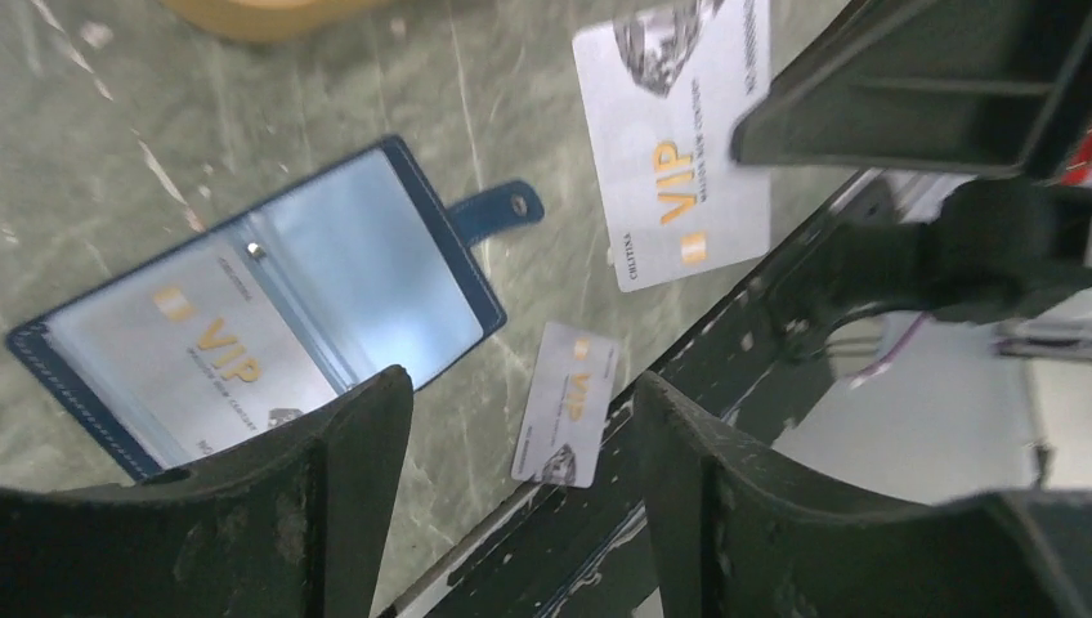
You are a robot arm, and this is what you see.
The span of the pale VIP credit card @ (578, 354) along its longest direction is 8.4 cm.
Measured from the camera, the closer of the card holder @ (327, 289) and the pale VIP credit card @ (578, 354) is the card holder.
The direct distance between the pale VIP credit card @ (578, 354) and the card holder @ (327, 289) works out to 14.1 cm.
